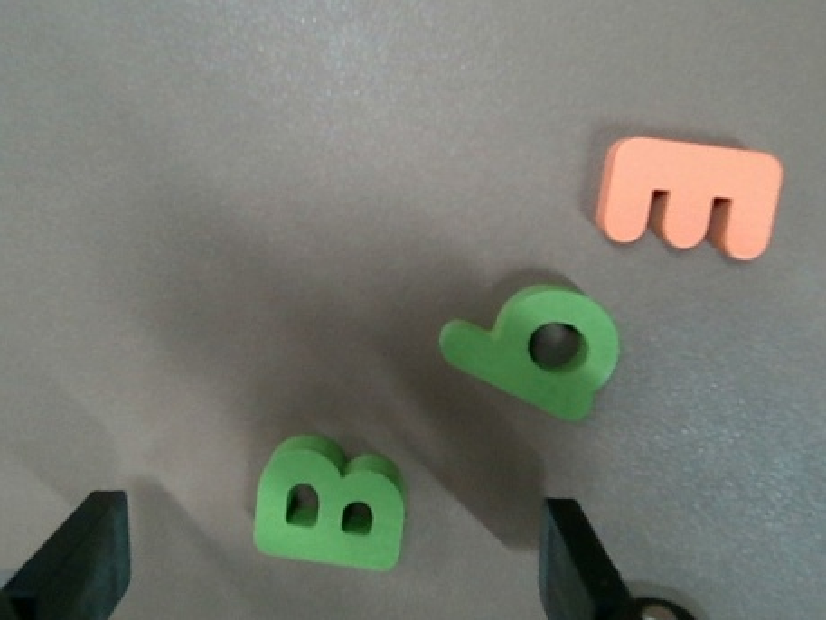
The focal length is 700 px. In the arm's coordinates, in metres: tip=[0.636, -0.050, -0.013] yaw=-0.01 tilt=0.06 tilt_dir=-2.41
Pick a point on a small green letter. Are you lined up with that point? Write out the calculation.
Small green letter: at (328, 510)
Going straight down, the gripper lands at: (335, 531)
Gap right in the picture ≈ 0.000 m
Gap up in the picture ≈ 0.013 m
Picture right, in the arm's axes = (cos(yaw), sin(yaw)) = (cos(-0.01), sin(-0.01)) = (1.000, -0.010)
Picture up, in the arm's axes = (-sin(yaw), cos(yaw)) = (0.010, 1.000)
Move = gap right × picture right + gap up × picture up = 0.000 × (1.000, -0.010) + 0.013 × (0.010, 1.000) = (0.000, 0.013) m
Target = tip + move = (0.636, -0.050) + (0.000, 0.013) = (0.636, -0.037) m
Length of the move = √(0.000² + 0.013²) = 0.013 m
Lined up (within 0.02 m)? 0.013 < 0.02, so yes
